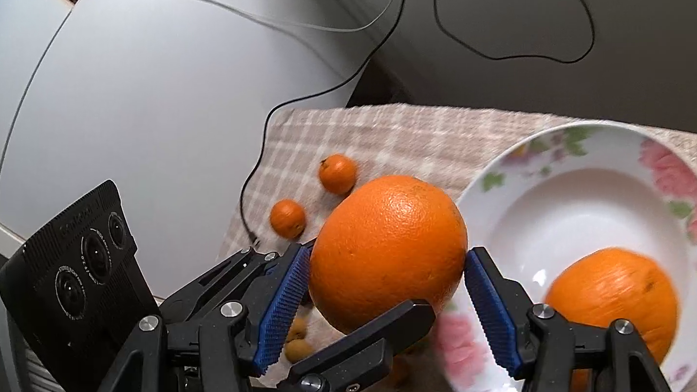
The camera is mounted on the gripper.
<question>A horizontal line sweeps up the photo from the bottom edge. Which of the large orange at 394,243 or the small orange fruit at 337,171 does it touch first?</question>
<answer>the large orange</answer>
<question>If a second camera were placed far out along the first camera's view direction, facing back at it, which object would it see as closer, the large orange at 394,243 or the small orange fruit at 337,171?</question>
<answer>the small orange fruit</answer>
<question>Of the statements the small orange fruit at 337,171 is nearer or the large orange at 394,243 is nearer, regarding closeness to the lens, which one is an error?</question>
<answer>the small orange fruit is nearer</answer>
